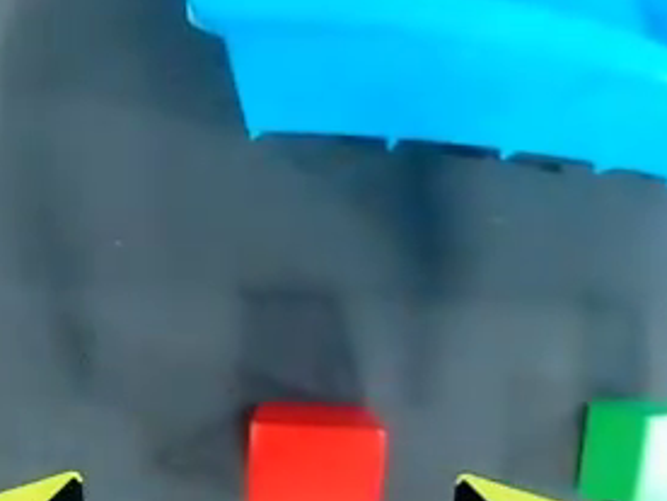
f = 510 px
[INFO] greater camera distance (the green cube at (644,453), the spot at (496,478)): The spot at (496,478).
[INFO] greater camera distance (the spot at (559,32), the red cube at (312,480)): The red cube at (312,480).
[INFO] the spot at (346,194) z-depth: 5.4 inches.
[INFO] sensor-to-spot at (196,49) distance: 5.5 inches.
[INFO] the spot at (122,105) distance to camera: 5.3 inches.
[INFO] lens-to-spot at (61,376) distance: 4.8 inches.
